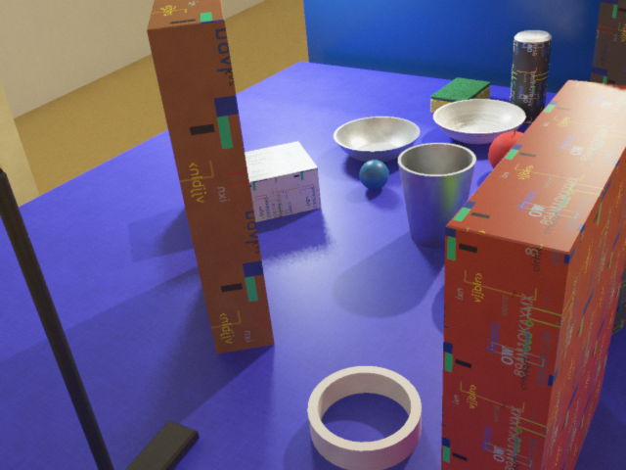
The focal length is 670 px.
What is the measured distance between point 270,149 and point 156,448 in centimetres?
47.1

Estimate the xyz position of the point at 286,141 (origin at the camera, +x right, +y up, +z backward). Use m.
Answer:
(-0.043, 0.150, -1.070)

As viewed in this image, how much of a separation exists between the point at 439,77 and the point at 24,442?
3.314 ft

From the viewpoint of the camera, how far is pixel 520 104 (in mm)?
1026

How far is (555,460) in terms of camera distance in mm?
387

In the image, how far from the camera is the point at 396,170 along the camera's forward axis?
3.106 feet

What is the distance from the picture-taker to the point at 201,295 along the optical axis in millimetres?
732

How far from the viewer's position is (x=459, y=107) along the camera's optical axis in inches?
41.71

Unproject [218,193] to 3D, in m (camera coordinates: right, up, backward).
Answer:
(-0.079, 0.035, -0.558)

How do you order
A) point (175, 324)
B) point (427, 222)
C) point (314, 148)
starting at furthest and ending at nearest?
point (314, 148), point (427, 222), point (175, 324)

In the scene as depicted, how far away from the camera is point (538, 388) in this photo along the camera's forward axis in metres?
0.317

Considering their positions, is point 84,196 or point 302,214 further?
point 84,196

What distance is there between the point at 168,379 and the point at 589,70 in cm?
89.8

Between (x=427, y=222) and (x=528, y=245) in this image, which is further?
(x=427, y=222)

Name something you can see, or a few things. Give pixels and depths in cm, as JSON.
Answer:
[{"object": "box", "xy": [211, 166], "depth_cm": 54.5}, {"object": "can", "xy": [530, 72], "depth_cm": 99.5}, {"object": "sponge", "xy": [460, 92], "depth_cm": 110.1}]

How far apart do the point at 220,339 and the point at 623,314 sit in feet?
1.237

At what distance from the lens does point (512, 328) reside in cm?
30.8

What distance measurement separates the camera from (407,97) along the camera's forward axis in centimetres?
118.9
